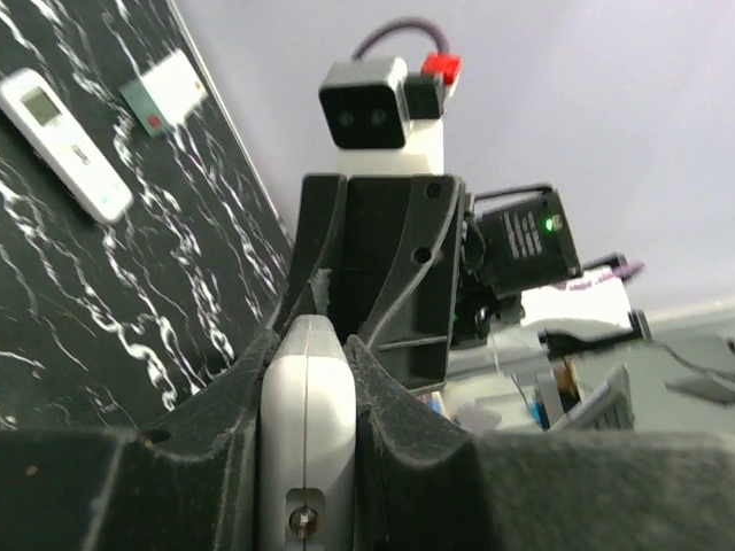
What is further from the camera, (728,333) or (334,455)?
(728,333)

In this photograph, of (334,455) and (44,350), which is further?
(44,350)

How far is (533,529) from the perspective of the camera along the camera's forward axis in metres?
0.031

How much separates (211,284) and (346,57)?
38.0 cm

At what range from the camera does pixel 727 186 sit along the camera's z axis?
0.732m

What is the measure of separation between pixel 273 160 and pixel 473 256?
1.852 ft

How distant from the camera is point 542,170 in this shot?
0.754 m

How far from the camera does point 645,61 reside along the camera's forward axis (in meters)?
0.659

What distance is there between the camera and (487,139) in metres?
0.741

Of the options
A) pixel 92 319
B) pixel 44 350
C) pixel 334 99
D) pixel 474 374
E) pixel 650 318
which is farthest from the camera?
pixel 474 374

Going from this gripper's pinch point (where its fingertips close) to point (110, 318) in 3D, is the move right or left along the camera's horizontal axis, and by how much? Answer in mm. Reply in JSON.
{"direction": "left", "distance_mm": 206}

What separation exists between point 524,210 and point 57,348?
0.345 metres

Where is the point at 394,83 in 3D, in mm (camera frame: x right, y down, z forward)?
(12, -92, 241)

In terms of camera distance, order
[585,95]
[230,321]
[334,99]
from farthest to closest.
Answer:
[585,95] > [230,321] > [334,99]

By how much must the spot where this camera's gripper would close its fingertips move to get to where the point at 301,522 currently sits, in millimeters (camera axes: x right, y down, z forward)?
(6, 21, -68)

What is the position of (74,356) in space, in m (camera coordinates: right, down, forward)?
(-0.230, 0.064, 0.367)

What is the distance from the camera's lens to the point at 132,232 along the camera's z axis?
1.527 ft

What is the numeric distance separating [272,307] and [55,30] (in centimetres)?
40.6

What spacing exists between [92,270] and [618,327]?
494mm

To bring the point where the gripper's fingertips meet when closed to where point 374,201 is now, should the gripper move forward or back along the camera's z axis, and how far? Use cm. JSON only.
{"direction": "forward", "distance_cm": 10.7}

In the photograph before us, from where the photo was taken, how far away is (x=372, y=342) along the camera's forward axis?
19.5 centimetres

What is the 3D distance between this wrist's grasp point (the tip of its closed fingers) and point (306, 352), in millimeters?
57

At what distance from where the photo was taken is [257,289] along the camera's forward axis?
2.184ft

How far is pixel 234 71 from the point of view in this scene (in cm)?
74.0

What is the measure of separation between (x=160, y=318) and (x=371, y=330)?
0.345 metres

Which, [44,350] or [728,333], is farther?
[728,333]

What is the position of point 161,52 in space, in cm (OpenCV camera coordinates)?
(-25.5, -27.7, 59.2)
